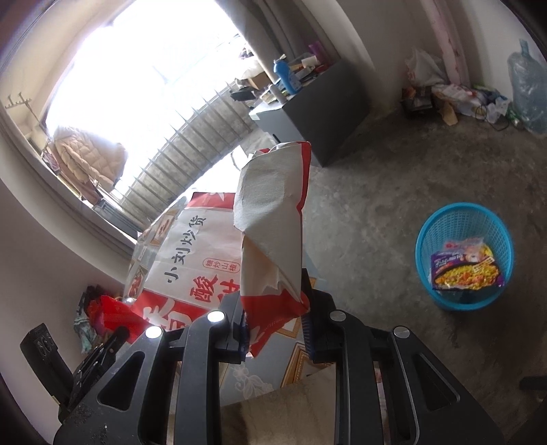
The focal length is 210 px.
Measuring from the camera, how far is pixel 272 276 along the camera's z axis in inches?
3.06

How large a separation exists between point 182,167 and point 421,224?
7.691ft

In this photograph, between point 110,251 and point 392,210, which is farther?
point 110,251

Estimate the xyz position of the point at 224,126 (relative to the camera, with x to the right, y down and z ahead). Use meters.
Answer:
(-0.612, -1.083, 2.078)

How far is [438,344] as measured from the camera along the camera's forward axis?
1.240ft

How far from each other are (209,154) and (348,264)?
6.766 ft

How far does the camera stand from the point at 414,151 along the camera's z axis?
0.771m

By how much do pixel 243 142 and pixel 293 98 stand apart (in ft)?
4.467

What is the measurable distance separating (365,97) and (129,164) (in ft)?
7.867

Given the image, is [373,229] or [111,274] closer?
[373,229]

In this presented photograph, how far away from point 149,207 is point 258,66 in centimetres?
206.5

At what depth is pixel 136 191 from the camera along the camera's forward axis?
209.4 centimetres

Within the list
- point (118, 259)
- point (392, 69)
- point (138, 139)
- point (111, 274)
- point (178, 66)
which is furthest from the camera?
point (138, 139)

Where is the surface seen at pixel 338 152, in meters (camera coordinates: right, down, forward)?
(0.322, -0.401, 1.073)

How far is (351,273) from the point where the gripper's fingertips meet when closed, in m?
0.608

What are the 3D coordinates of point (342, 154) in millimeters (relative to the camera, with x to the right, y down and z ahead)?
(332, -376, 1045)

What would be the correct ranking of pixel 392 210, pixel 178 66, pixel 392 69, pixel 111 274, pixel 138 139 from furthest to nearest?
1. pixel 138 139
2. pixel 178 66
3. pixel 111 274
4. pixel 392 69
5. pixel 392 210

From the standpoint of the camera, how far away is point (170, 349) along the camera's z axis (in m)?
0.063

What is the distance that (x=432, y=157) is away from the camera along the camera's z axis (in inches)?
27.34

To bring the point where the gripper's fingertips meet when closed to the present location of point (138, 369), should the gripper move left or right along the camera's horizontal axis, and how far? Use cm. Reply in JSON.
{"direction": "left", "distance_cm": 5.2}

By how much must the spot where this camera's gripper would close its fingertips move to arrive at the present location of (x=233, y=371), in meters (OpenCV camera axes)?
(-0.054, 0.129, 0.063)

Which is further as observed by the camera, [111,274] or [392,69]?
[111,274]

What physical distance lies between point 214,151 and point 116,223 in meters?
1.323

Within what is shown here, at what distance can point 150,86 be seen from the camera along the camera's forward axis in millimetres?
1507

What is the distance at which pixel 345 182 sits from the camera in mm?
918

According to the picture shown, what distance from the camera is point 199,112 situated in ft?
6.186

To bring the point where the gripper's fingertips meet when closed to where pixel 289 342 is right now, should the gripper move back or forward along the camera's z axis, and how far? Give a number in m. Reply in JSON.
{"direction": "forward", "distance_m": 0.053}
